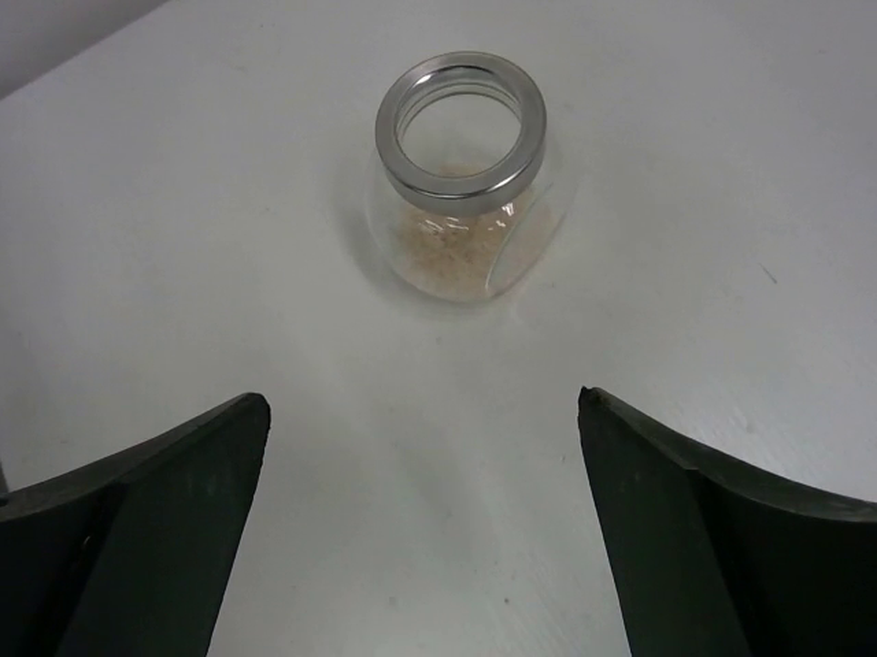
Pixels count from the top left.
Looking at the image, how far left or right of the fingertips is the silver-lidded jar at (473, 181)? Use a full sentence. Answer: Taken left-right from the claw, the silver-lidded jar at (473, 181) is located 18 mm right.
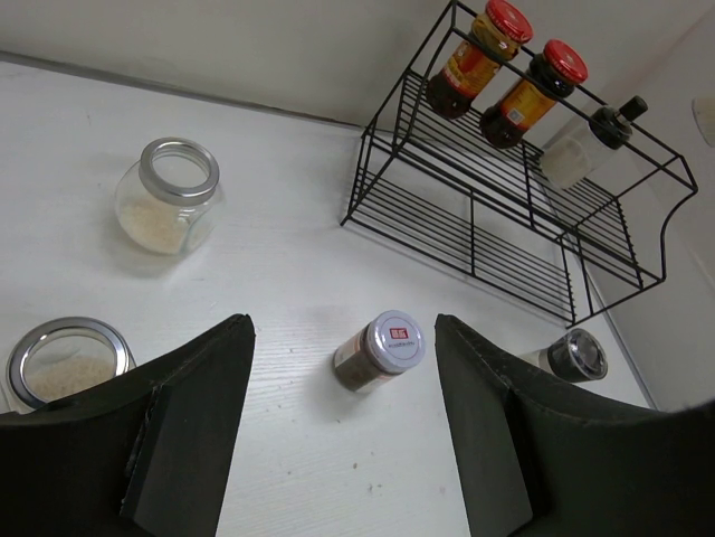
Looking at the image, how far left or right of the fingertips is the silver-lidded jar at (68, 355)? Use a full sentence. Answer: Taken left-right from the claw, the silver-lidded jar at (68, 355) is located 245 mm left.
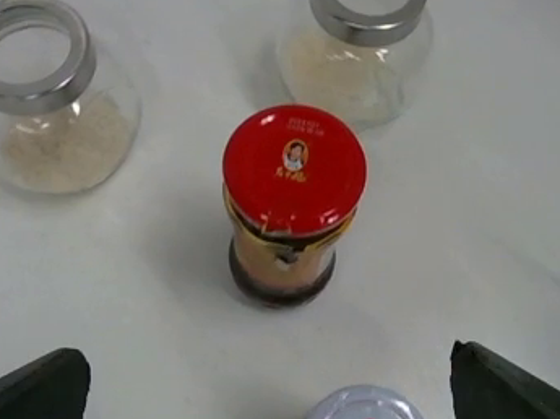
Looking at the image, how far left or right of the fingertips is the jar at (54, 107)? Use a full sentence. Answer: Taken left-right from the claw, the jar at (54, 107) is located 120 mm left.
